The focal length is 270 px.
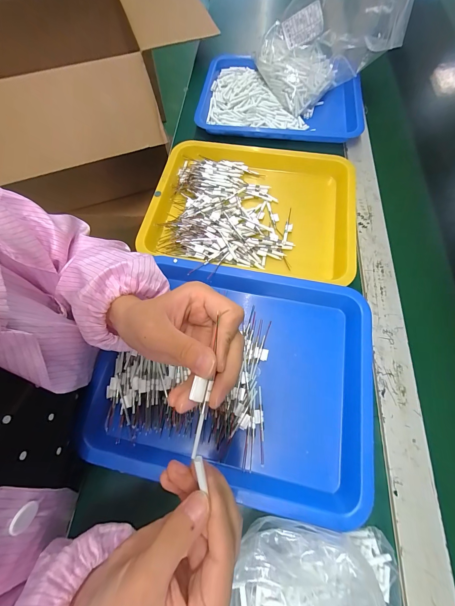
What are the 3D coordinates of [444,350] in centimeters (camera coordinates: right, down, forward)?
(61.8, 12.6, 76.7)

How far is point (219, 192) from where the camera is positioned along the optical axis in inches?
17.49

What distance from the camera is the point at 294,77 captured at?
489 mm

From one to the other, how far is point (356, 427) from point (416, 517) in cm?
9.9

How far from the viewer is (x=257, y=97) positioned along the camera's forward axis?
52.4cm

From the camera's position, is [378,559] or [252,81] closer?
[378,559]

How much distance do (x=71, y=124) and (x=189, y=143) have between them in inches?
14.07

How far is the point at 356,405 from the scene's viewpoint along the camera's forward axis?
1.131ft

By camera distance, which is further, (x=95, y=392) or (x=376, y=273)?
(x=376, y=273)

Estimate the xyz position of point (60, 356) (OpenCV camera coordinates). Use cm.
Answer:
(-15.7, 4.7, 26.0)

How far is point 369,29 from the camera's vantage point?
0.46 m

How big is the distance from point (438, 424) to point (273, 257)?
0.80 m

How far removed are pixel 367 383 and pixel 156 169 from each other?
819mm

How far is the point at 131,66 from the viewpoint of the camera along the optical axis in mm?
543

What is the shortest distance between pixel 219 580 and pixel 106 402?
23.2 centimetres

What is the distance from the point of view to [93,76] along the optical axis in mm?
558

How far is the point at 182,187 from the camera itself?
1.501 ft

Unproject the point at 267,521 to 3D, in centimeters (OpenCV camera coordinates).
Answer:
(3.9, 21.1, 28.4)

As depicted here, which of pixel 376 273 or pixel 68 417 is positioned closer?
pixel 68 417

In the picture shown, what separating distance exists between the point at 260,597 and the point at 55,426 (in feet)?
0.82

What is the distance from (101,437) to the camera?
32.8 centimetres

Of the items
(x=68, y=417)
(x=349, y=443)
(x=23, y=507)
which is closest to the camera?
(x=23, y=507)

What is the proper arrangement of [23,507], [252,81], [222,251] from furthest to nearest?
[252,81] → [222,251] → [23,507]
